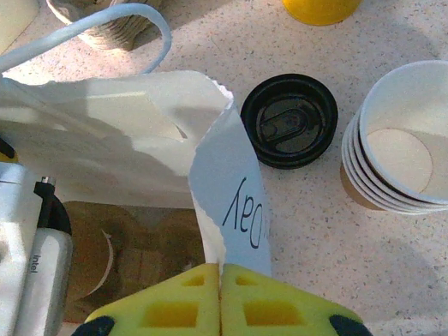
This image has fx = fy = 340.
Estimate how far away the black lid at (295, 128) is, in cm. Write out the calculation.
Actual size ≈ 9.0 cm
Edge pixels: (274, 77), (310, 162)
Size in the image = √((310 − 274)² + (162 − 77)²) = 92 px
Distance from the camera = focal length × actual size / size in the image = 340 × 9.0 / 92 = 33.3 cm
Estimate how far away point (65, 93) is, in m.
0.15
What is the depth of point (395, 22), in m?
0.36
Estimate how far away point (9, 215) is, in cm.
10.1
